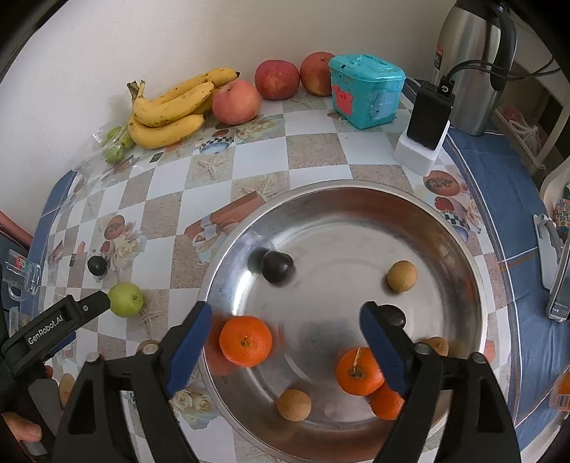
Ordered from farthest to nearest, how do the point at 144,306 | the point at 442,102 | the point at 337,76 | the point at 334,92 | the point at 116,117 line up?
the point at 116,117, the point at 334,92, the point at 337,76, the point at 144,306, the point at 442,102

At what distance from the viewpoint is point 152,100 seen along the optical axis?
287 mm

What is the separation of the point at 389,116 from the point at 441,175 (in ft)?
0.344

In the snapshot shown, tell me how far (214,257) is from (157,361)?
0.113 m

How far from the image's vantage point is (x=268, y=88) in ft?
0.946

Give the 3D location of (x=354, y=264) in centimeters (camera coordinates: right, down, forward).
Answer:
(6.0, 2.8, 18.2)

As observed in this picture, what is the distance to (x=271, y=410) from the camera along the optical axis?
13.1cm

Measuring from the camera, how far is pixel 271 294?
18.1cm

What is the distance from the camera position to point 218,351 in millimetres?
146

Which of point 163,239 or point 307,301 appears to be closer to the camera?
point 307,301

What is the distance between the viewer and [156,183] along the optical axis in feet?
0.886

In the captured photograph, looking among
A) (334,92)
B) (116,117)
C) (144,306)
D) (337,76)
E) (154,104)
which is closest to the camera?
(144,306)

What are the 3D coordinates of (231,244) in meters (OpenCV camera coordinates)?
(-0.043, 0.010, 0.173)

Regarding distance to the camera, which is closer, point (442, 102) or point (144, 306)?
point (442, 102)

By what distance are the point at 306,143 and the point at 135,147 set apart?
1.141ft

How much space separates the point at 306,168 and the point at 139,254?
22.2cm

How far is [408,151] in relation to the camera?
0.671 ft

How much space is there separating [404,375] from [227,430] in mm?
172

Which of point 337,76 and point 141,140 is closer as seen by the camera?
point 337,76

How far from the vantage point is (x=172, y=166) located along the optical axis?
0.279 m

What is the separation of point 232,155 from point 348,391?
27.7cm

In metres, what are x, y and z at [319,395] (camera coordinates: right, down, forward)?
(0.028, 0.129, 0.137)

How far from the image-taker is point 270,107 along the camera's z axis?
1.018ft
